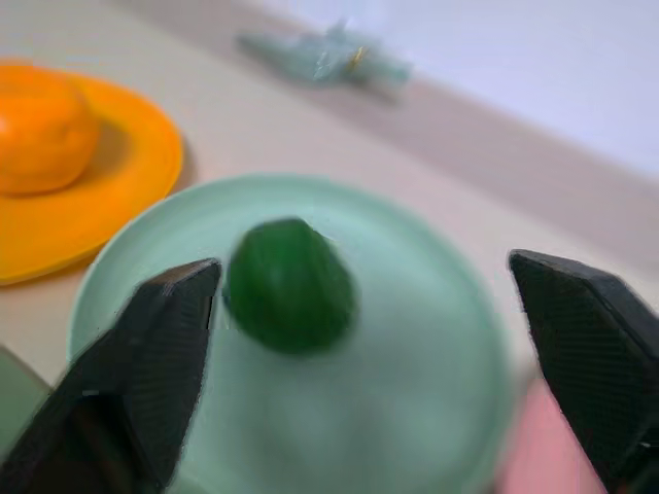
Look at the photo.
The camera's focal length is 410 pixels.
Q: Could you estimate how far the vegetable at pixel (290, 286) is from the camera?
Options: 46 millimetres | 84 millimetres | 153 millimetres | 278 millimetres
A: 153 millimetres
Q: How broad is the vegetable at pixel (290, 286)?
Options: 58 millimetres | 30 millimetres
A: 58 millimetres
